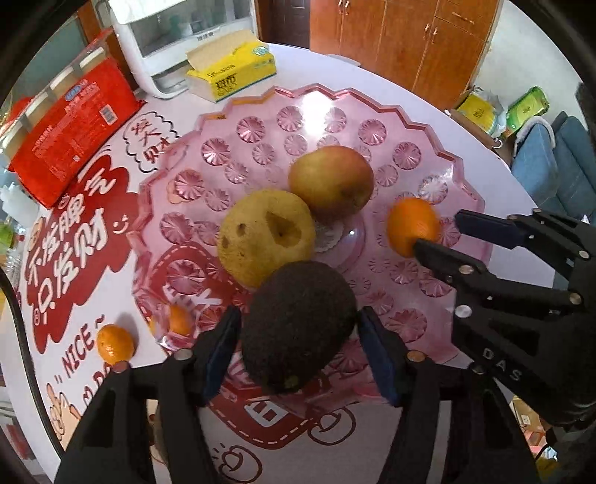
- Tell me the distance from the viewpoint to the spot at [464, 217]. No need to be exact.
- Approx. 13 cm.
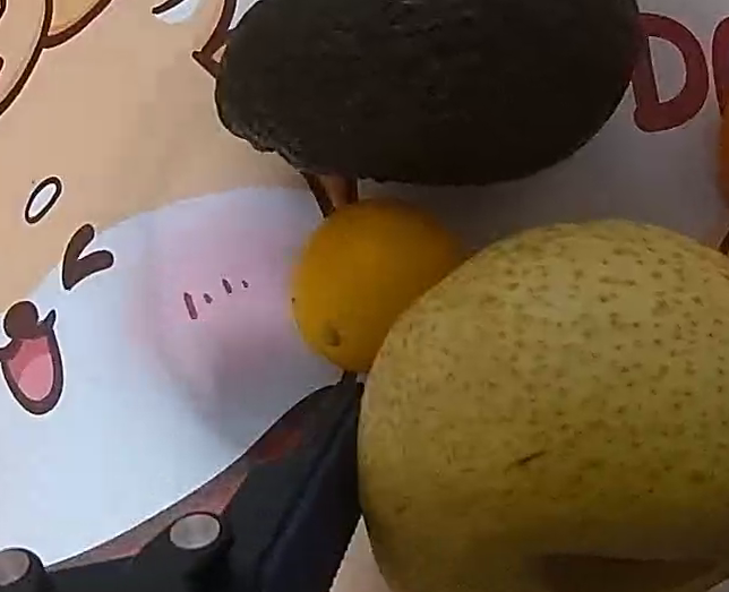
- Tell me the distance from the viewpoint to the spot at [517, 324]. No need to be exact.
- Approx. 8 cm.
